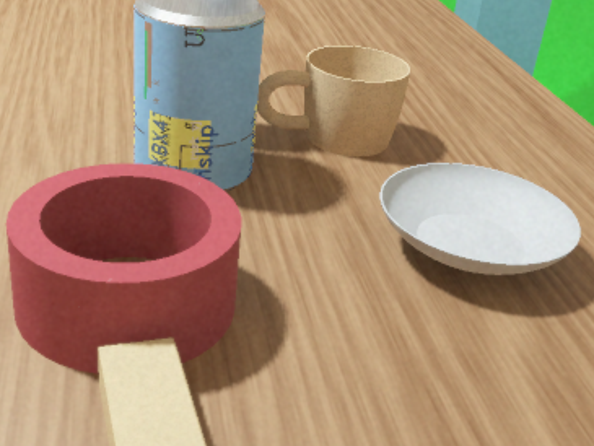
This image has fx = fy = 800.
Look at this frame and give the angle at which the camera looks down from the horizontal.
31°.
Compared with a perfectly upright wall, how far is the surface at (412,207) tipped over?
56°.
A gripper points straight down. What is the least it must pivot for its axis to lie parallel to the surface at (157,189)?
0°.
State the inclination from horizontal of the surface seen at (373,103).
87°.
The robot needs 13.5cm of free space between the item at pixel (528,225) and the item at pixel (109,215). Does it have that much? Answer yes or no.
No.
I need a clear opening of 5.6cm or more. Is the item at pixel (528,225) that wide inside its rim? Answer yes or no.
Yes.
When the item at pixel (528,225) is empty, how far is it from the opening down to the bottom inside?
2.2cm.
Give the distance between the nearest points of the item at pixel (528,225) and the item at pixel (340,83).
6.2cm.
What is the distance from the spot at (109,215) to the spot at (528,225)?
23.8cm.
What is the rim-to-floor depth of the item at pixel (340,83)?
5.4cm.
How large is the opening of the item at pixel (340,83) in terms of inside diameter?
6.9cm.
